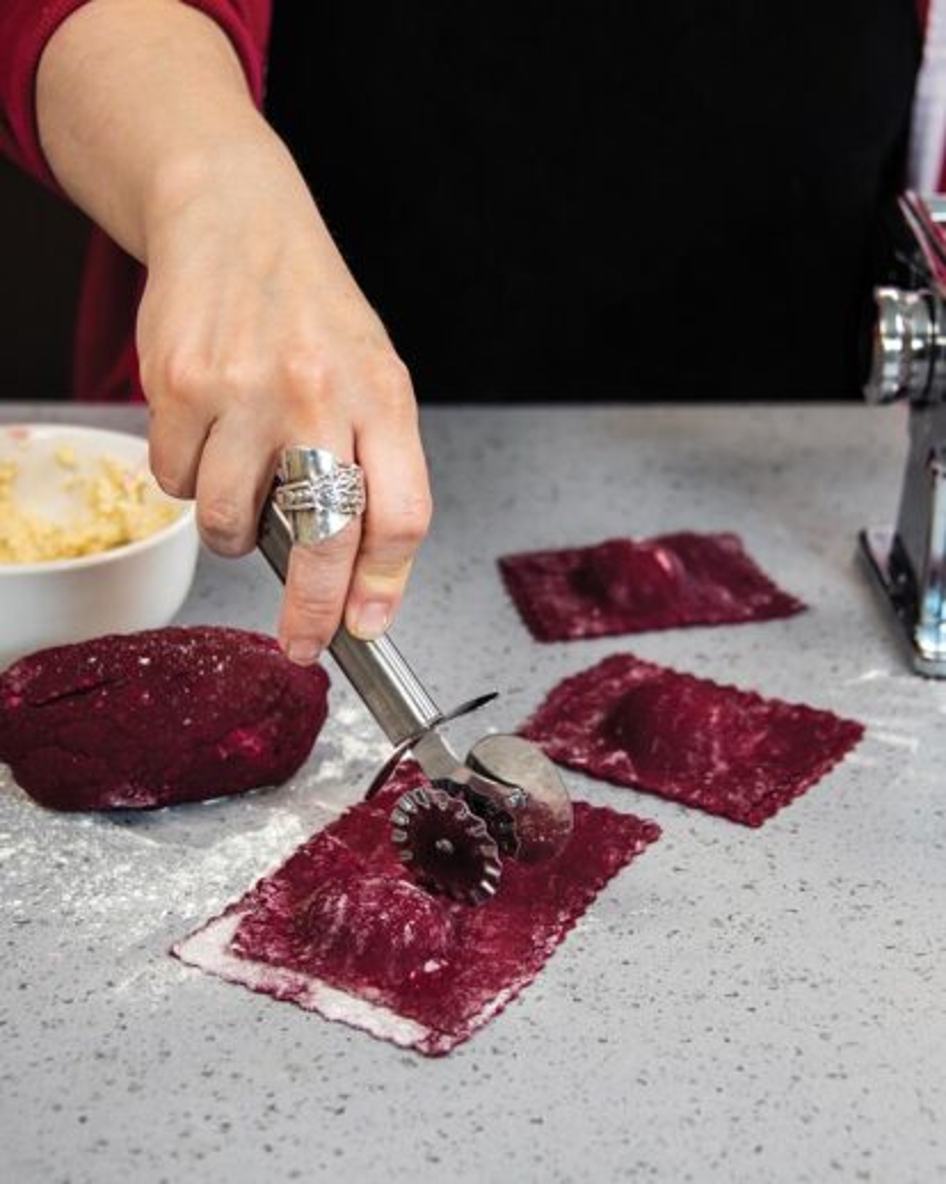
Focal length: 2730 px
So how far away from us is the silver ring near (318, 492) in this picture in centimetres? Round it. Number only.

70

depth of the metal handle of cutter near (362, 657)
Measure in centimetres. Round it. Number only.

73

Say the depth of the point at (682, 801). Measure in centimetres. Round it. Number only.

80

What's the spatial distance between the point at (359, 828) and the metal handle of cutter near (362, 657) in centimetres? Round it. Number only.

7

